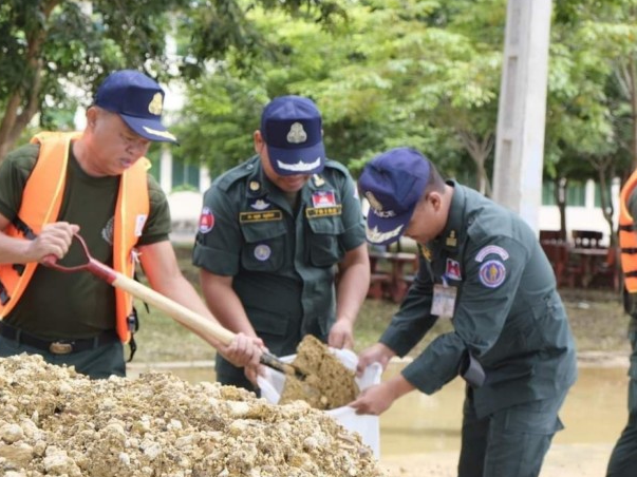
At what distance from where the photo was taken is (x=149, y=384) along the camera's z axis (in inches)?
113

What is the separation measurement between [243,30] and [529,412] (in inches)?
258

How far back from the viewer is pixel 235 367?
195 inches

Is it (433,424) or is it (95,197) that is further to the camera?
(433,424)

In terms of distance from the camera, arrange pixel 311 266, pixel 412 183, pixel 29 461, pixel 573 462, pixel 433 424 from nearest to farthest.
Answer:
pixel 29 461, pixel 412 183, pixel 311 266, pixel 573 462, pixel 433 424

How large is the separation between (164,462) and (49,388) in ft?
1.59

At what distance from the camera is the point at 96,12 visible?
386 inches

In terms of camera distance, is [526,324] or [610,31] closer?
[526,324]

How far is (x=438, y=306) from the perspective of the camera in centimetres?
442

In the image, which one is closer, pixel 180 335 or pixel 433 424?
pixel 433 424

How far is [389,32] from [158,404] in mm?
15091

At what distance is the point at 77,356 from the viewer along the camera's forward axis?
4.38 metres

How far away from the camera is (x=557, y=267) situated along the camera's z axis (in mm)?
23032

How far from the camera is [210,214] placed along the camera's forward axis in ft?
16.3

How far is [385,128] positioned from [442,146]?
8.20 feet

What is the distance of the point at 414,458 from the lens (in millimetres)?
8436

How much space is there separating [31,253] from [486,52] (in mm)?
14091

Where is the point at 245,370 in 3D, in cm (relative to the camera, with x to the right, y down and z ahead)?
(-26, 48, 451)

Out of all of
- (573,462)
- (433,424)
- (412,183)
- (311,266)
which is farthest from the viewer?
(433,424)

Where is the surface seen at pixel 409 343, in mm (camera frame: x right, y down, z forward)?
(345, 399, 4746)

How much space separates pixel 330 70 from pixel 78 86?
1003 centimetres

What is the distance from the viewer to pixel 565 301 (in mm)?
20544

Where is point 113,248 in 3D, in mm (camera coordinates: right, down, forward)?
(-710, 35, 4321)
